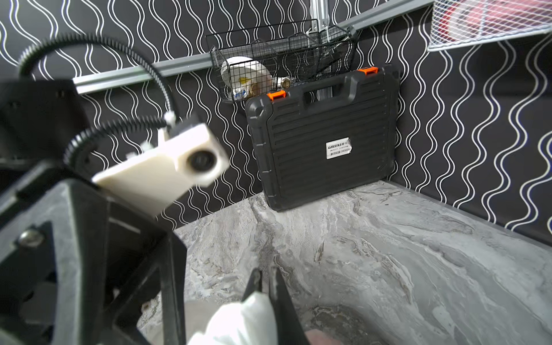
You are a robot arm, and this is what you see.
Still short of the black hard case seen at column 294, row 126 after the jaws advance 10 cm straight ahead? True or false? True
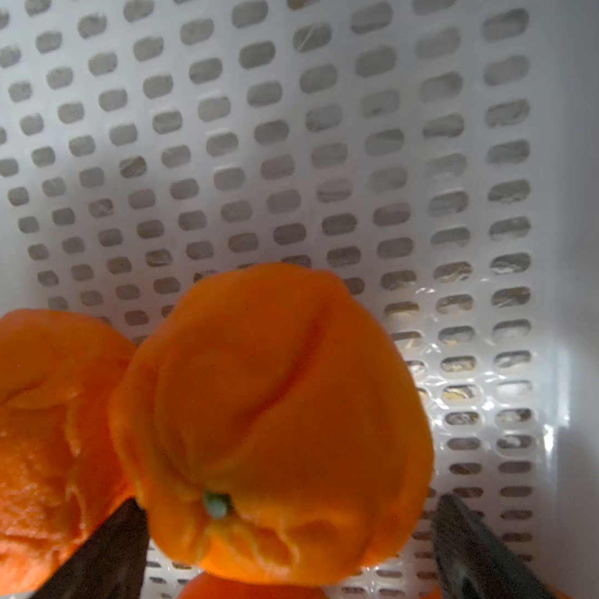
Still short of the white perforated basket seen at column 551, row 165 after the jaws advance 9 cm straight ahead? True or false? False
